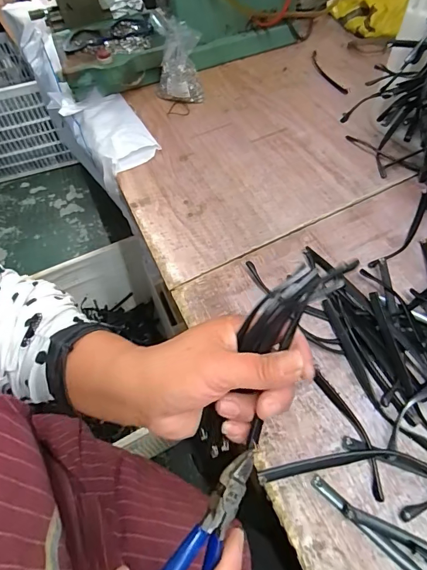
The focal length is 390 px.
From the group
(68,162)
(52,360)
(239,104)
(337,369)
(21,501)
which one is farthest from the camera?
(68,162)

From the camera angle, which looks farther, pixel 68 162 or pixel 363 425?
pixel 68 162

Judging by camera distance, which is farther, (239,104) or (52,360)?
(239,104)

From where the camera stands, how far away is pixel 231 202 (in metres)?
0.475

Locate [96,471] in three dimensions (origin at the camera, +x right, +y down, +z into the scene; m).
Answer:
(-0.113, 0.169, 0.420)

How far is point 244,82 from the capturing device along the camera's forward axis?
0.604 meters

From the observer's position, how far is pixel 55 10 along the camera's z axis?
624 mm

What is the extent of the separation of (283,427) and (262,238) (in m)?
0.193

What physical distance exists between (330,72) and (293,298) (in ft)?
1.741

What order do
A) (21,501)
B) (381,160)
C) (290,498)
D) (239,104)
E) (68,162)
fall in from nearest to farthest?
(21,501), (290,498), (381,160), (239,104), (68,162)

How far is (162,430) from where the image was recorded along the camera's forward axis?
0.275 meters

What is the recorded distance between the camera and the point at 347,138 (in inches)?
20.51

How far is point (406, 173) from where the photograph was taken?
1.583 ft

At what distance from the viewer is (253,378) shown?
25.5 centimetres

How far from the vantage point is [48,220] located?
4.829 feet

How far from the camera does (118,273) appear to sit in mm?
1045

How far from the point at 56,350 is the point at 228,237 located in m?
0.230

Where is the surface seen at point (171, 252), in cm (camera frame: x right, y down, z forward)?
(-4.8, -4.3, 44.6)

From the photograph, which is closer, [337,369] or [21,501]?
[21,501]

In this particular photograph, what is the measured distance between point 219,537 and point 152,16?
28.42 inches

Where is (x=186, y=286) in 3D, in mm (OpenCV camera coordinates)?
(-29, -5, 424)

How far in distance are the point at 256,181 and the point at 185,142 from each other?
13.1 centimetres

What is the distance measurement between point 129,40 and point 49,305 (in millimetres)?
501
